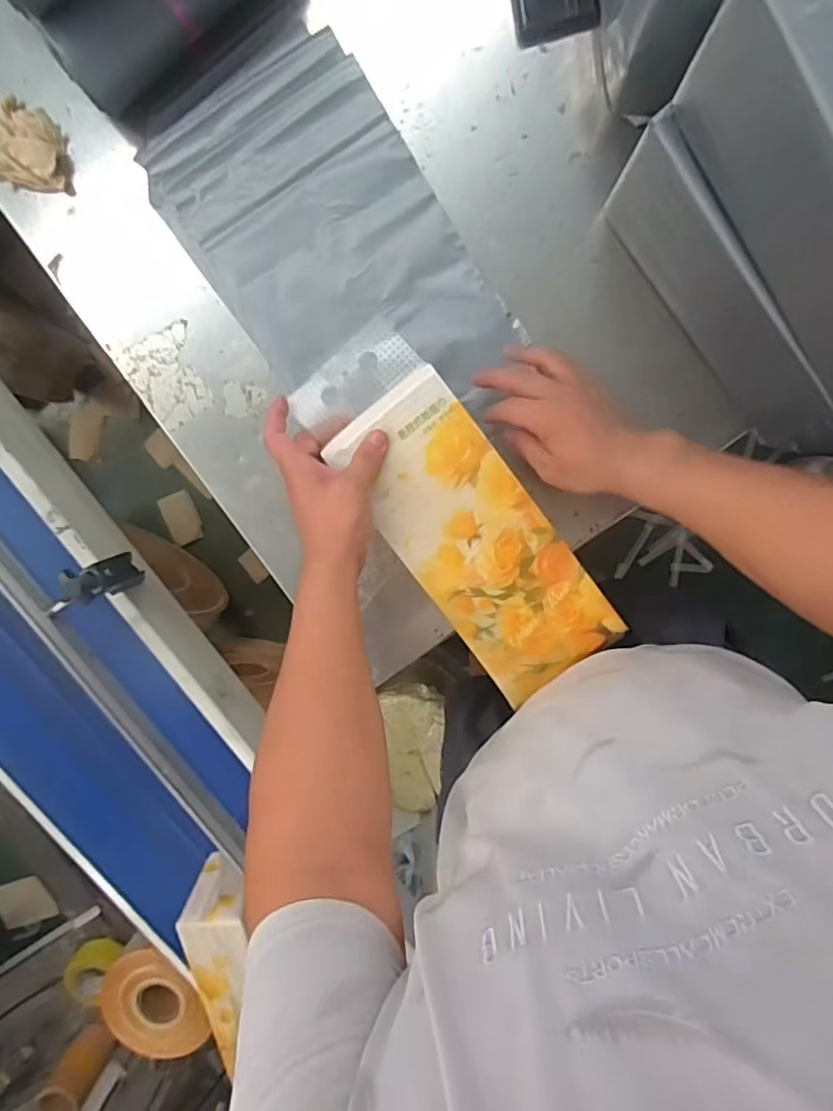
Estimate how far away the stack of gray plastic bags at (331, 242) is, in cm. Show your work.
Endpoints: (254, 61), (471, 407)
Real size: about 41.1 cm
Size in the image = sqrt((471 - 254)^2 + (407 - 61)^2) = 408 px
Focal length: about 590 px
Depth = focal length * real size / size in the image = 590 * 41.1 / 408 = 59.4 cm
